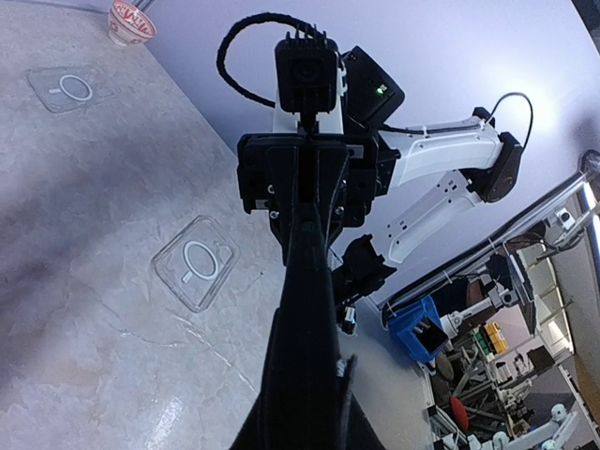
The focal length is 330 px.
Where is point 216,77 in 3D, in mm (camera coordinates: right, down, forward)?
(-195, -340, 694)

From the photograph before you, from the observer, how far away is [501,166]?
0.396 metres

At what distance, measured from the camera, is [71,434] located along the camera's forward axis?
158 millimetres

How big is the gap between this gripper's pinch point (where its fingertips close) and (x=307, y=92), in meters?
0.159

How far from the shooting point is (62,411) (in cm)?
16.3

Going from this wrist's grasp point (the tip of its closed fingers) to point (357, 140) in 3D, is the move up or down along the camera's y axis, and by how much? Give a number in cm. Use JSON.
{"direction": "up", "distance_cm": 11.2}

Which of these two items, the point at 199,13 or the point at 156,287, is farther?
the point at 199,13

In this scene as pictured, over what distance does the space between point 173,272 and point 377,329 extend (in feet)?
1.882

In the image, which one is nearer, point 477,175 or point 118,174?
point 118,174

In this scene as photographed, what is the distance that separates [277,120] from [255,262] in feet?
1.028

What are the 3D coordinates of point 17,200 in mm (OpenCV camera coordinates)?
(-250, -22, 216)

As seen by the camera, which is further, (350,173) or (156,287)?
(156,287)

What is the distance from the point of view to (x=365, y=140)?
22.9 cm

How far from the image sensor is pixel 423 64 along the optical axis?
2.073 feet

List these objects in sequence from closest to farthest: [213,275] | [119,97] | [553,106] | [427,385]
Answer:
1. [213,275]
2. [119,97]
3. [553,106]
4. [427,385]

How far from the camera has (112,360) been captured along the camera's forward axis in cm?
22.5

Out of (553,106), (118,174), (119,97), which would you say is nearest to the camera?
(118,174)

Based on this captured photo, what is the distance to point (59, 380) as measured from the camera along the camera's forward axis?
17.6 centimetres

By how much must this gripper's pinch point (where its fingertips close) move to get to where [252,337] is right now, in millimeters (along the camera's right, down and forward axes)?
(-62, 89, 303)

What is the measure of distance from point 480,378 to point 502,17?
3.795m

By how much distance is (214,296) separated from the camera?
1.251 feet

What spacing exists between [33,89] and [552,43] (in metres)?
0.999

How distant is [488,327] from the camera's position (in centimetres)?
346.4

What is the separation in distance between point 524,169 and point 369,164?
684 millimetres

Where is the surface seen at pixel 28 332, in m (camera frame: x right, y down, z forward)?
(-0.198, 0.078, 0.174)

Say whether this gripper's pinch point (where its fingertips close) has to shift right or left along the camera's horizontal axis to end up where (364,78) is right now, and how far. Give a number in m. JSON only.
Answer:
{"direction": "right", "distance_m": 0.056}

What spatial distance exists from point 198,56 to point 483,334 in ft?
13.421
